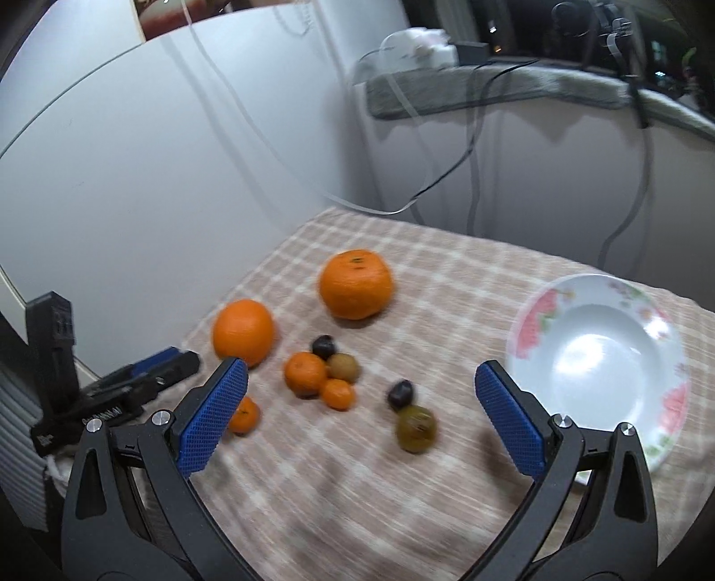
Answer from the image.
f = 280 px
> distance camera the surface at (331,425)
[millimetres]
203 mm or so.
> Which object has the greater depth, the surface at (239,111) or the surface at (375,178)?
the surface at (375,178)
> In terms of distance to the camera, which is greater: the surface at (472,315) or the surface at (419,420)?
Looks like the surface at (472,315).
> Is it the surface at (300,331) or the surface at (304,204) that's farther from the camera?
Looks like the surface at (304,204).
> Let me check the distance from the surface at (304,204) to the surface at (375,178). [millimetres]
192 mm
